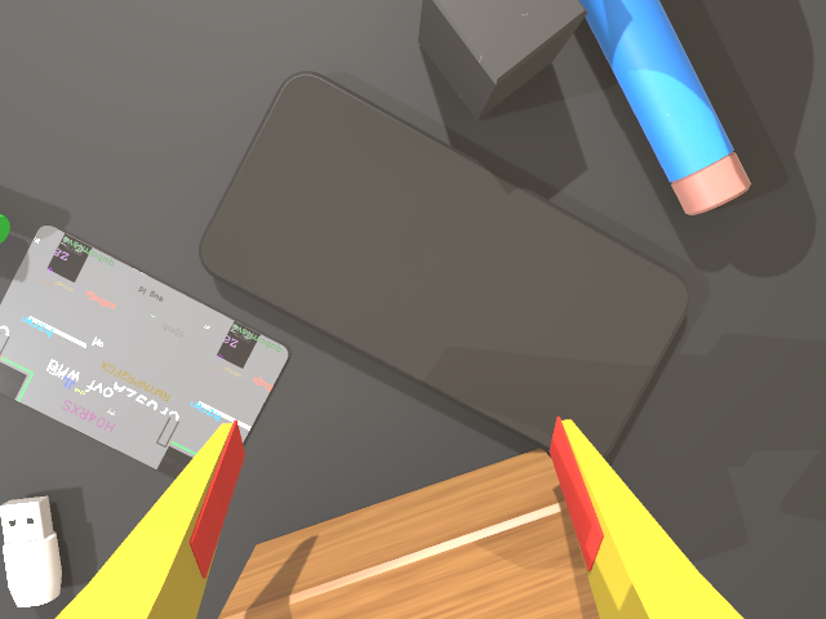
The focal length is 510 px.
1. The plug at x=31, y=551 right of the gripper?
No
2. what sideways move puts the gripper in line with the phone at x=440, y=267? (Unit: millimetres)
Something like 13 mm right.
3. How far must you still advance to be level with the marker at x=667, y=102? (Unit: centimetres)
6.8 cm from the fingertips.
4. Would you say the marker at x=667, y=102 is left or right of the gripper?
Should be right.
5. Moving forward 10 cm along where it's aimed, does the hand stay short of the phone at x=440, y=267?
No
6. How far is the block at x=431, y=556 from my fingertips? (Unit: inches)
Looks like 1.3 in.
